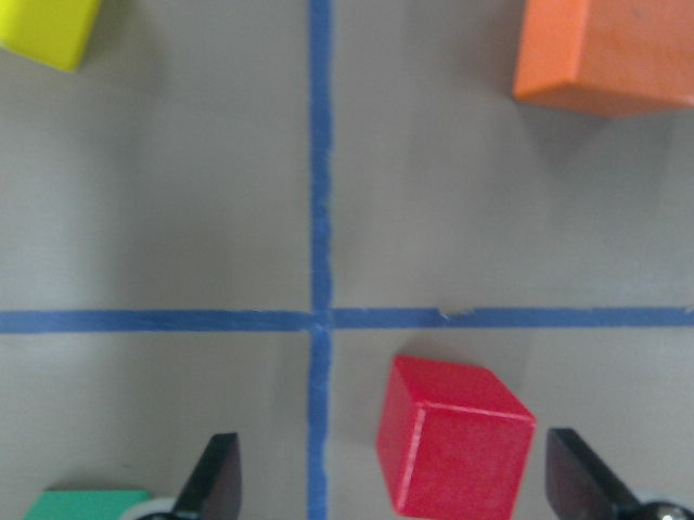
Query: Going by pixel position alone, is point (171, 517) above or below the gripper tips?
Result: below
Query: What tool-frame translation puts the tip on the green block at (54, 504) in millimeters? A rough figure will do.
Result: left: 143 millimeters; down: 56 millimeters; forward: 53 millimeters
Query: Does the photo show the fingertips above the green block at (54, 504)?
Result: yes
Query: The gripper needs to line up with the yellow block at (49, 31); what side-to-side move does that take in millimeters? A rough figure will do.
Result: left: 114 millimeters
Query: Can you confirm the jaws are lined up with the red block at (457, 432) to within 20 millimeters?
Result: no
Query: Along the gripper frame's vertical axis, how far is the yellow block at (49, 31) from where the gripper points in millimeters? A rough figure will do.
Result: up: 133 millimeters
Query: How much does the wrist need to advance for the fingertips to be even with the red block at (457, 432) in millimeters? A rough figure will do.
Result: 32 millimeters
